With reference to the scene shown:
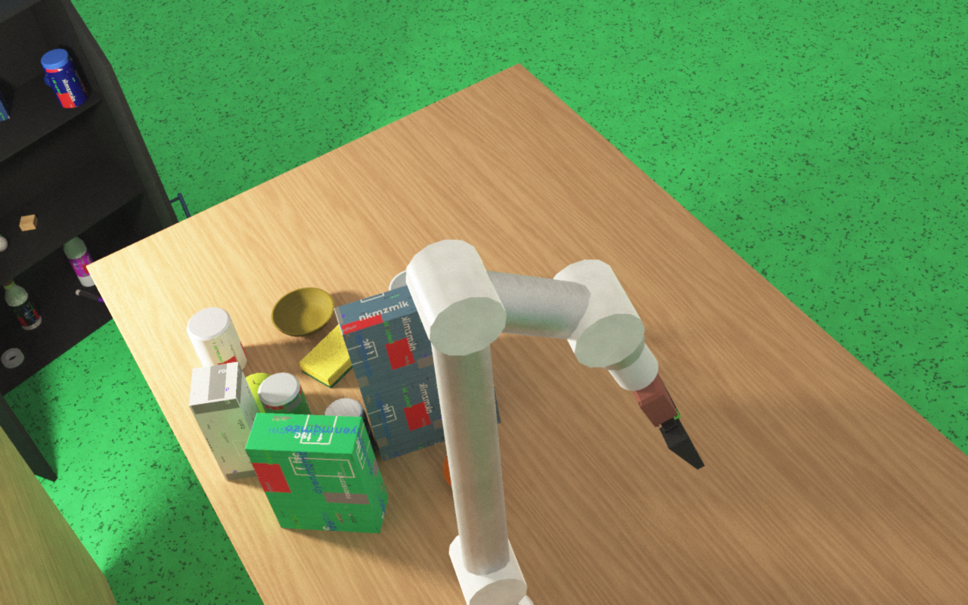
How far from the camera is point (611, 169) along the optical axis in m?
2.291

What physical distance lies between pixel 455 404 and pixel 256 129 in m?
2.877

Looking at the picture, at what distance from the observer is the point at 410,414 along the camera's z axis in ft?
6.016

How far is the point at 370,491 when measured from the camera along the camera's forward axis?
5.732 ft

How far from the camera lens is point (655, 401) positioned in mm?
1347

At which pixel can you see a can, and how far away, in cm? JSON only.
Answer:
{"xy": [215, 338], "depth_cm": 197.6}

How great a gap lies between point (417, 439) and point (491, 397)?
2.032 ft

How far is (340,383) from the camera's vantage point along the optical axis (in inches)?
79.33

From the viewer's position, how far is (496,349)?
202.2cm

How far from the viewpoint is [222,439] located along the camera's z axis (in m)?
1.829

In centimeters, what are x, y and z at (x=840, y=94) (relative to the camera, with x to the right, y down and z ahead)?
(109.8, -64.2, 371.7)

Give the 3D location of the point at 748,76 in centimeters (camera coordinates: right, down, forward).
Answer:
(83.9, -71.7, 383.1)

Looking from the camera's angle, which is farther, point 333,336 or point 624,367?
point 333,336

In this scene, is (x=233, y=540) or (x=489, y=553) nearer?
(x=489, y=553)

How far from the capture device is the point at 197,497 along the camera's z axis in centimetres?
298.9

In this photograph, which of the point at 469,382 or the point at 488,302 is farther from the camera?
the point at 469,382

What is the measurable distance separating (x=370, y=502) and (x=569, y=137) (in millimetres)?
935

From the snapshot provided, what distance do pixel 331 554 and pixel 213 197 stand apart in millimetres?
2183
